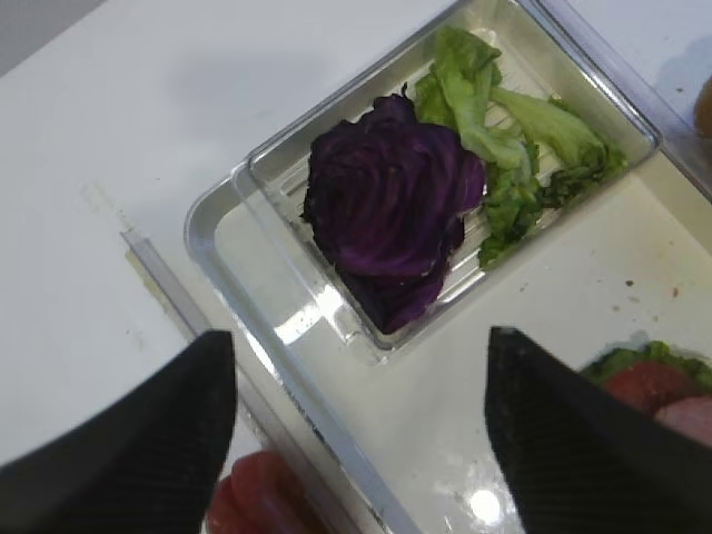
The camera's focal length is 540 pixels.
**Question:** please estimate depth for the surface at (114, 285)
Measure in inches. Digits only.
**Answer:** 13.5

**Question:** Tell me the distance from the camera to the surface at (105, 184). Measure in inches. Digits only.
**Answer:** 13.9

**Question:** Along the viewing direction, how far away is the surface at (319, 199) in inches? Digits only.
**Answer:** 12.3

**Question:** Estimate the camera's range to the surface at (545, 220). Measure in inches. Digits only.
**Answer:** 12.9

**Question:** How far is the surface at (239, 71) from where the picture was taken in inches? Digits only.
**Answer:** 14.1

